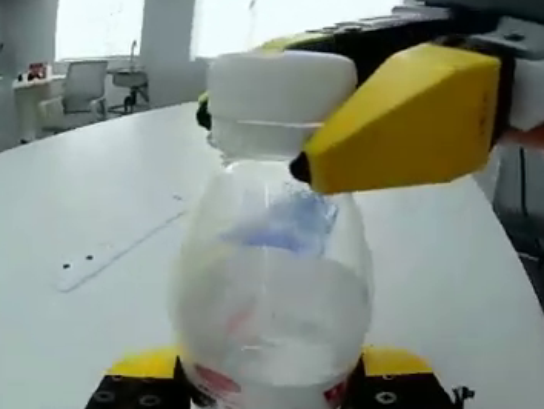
How far is the white cap seen at (275, 93) from me, looking through this camera, in centimeters? Digits only.
5.8
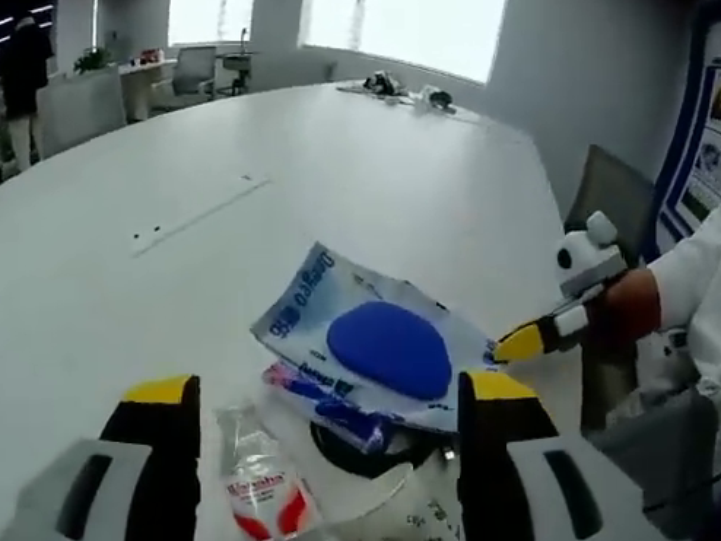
How far is the thin strip seen at (196, 209) from me, looking through this camera, in centimeters? Digits only.
41.4
